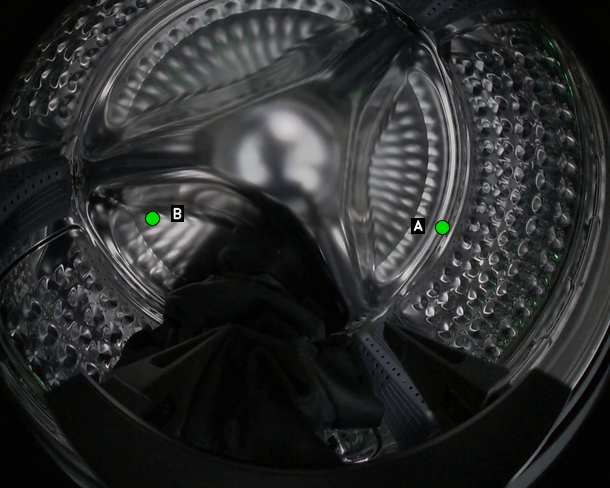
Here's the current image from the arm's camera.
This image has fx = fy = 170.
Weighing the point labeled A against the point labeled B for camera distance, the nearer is the point labeled B.
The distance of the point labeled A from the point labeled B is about 0.37m.
